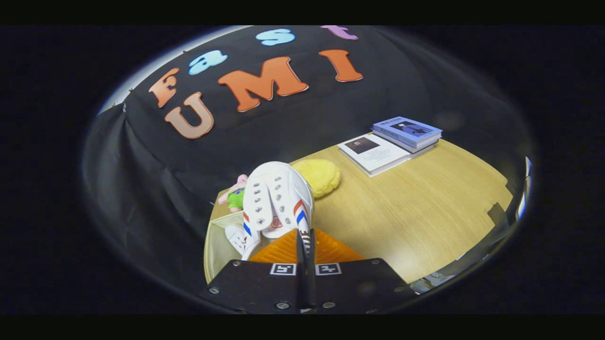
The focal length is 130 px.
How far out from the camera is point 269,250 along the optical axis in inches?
3.66

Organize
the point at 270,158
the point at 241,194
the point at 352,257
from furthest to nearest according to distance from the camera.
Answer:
the point at 270,158
the point at 241,194
the point at 352,257

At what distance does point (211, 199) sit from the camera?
0.668 meters

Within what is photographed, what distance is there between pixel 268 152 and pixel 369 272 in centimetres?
58.5

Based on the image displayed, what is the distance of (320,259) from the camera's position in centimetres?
7.7

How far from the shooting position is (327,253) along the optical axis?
3.32 inches

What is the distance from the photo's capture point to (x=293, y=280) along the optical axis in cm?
5.3

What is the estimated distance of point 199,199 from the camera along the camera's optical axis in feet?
2.100

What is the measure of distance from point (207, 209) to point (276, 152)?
1.942 feet

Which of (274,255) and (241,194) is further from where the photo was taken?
(241,194)

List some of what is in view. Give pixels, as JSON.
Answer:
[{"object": "white book", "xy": [374, 154]}, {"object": "wooden table", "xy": [402, 222]}, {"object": "open pale storage box", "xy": [215, 246]}, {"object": "white shoe", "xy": [277, 199]}, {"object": "yellow plush", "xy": [323, 176]}]

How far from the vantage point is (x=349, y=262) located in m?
0.063

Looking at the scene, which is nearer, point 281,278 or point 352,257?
point 281,278

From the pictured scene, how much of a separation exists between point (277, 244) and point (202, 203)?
80.8cm

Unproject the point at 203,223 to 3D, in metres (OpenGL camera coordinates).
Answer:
(-0.577, -0.324, -0.605)

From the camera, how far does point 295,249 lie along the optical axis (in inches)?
3.74

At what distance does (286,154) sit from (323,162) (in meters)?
0.289

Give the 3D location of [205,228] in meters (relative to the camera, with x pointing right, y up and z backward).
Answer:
(-0.563, -0.357, -0.603)
